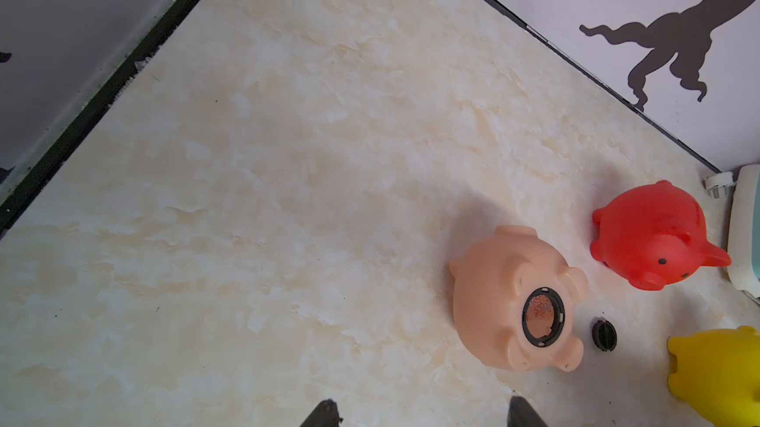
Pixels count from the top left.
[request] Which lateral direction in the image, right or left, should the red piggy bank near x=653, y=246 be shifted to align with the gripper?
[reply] left
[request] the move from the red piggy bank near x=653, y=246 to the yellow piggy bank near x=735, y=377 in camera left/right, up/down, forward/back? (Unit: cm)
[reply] right: 10.2, down: 13.9, forward: 1.2
